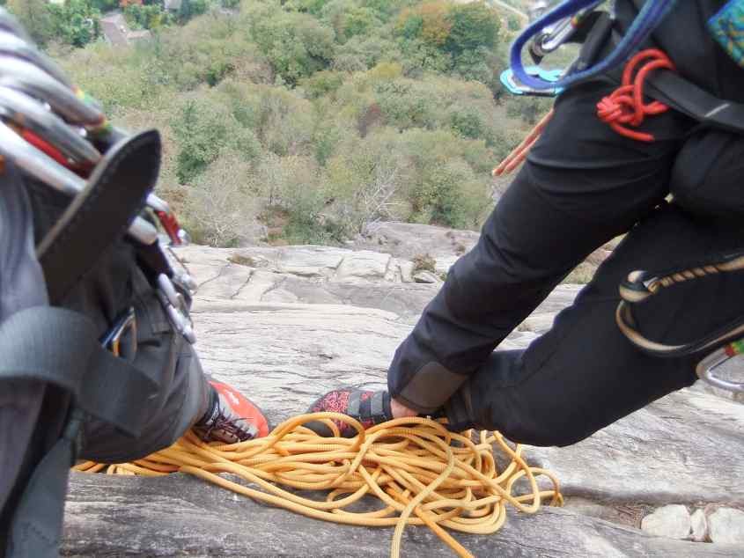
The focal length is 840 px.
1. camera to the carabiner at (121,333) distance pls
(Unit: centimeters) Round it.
89 centimeters
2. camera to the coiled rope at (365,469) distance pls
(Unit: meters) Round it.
1.38 meters
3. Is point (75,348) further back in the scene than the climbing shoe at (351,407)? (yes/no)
No
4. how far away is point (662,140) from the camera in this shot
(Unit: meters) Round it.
1.00 meters
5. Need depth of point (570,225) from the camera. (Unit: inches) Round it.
43 inches
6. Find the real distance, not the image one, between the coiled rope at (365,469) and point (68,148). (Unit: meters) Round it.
0.80 meters
